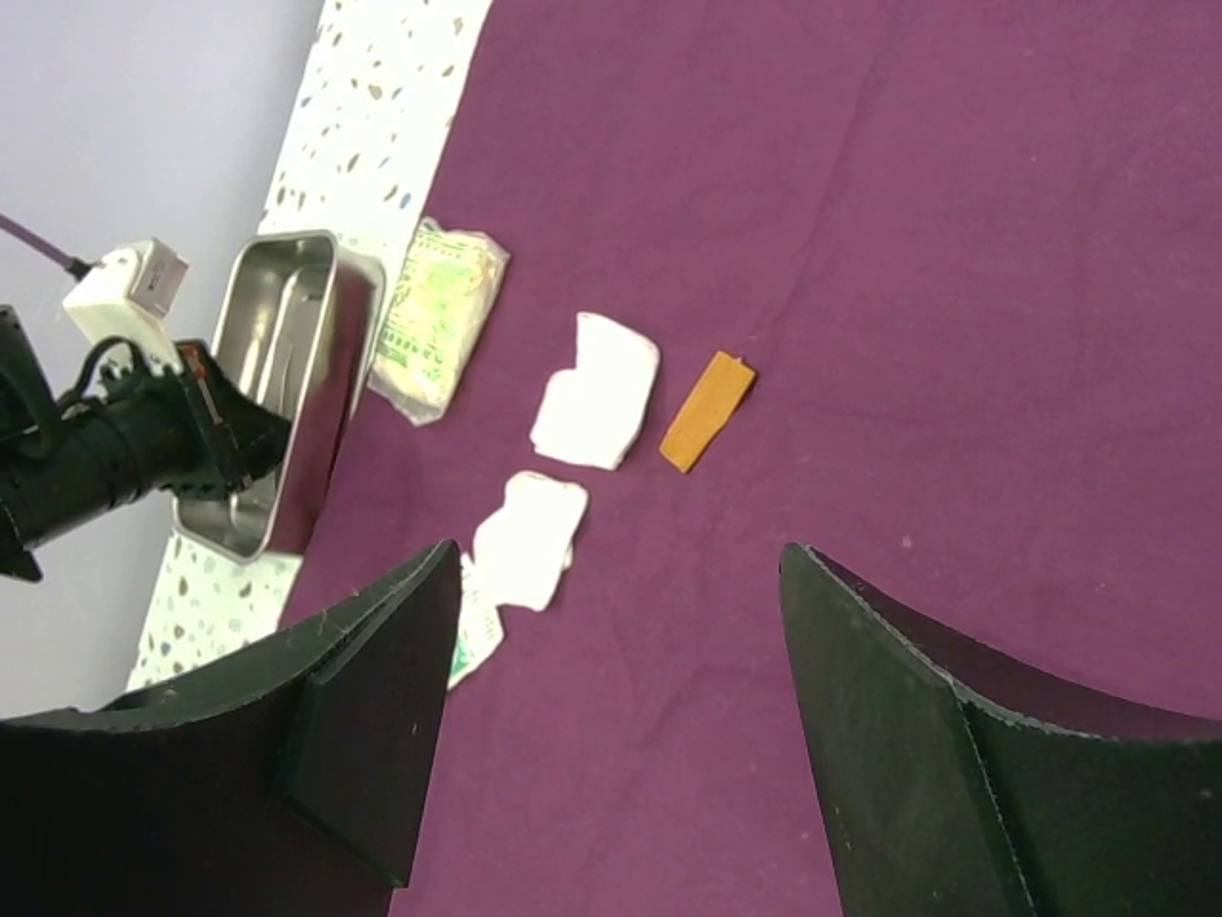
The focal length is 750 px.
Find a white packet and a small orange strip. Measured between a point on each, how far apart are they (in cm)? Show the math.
White packet: at (443, 297), depth ≈ 45.3 cm
Small orange strip: at (728, 377), depth ≈ 34.7 cm
Gap in the image plane ≈ 16.9 cm
Depth gap = 45.3 - 34.7 = 10.6 cm
Total distance = √(gap in the image plane² + depth gap²) = √(16.9² + 10.6²) = 19.9 cm
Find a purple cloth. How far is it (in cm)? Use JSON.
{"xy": [944, 211], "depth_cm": 30.3}
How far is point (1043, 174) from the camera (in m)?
0.283
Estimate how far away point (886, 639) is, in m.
0.094
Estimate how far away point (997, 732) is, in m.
0.063
